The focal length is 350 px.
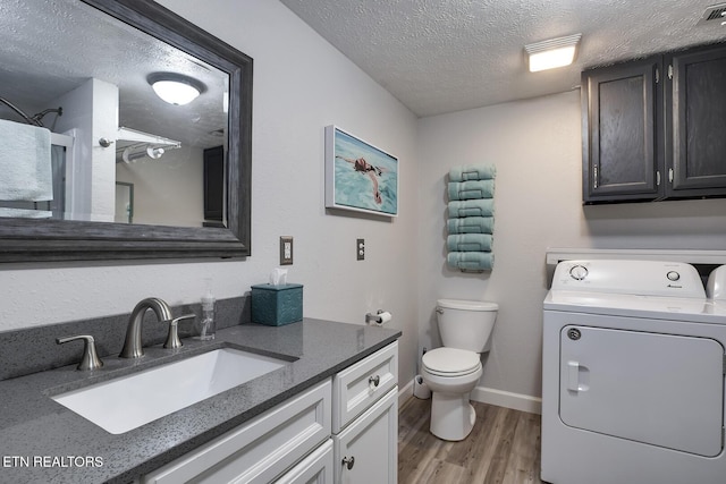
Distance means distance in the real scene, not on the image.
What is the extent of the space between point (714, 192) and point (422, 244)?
68.6 inches

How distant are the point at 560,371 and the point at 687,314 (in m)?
0.57

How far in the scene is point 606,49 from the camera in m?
1.89

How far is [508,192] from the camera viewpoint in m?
2.61

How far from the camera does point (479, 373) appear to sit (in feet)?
7.06

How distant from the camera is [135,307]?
957mm

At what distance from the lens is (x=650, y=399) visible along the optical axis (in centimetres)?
156

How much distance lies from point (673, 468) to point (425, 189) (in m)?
2.14

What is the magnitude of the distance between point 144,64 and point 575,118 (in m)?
2.50

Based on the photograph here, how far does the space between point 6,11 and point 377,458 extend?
1583 millimetres

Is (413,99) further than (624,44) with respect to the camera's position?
Yes

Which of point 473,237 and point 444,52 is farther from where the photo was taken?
point 473,237

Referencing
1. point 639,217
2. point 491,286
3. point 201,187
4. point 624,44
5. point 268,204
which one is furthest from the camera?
point 491,286

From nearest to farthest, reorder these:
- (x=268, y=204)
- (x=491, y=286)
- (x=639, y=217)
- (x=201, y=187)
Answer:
(x=201, y=187)
(x=268, y=204)
(x=639, y=217)
(x=491, y=286)

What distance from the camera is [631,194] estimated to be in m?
1.99

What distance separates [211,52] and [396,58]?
1.10 meters

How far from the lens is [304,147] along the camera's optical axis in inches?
65.7

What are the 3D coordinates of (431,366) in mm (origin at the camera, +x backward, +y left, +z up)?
(-2107, -410, -746)

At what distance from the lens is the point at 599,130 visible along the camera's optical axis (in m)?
2.04

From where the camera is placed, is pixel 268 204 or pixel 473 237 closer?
pixel 268 204

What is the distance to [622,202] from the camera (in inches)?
82.9

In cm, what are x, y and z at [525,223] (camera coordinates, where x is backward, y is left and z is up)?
(-255, -118, 13)

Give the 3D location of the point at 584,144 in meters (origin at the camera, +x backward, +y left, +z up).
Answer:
(-2.11, -1.33, 0.58)
